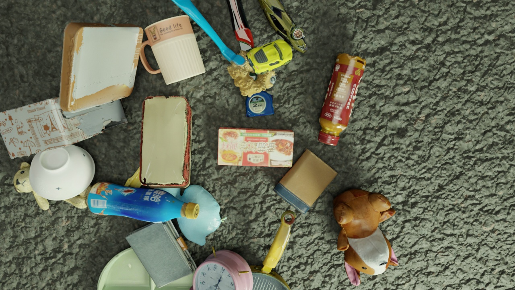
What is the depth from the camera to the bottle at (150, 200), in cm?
71.9
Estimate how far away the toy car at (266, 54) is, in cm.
67.5
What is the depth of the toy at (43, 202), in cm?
73.2
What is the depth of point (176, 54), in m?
0.647
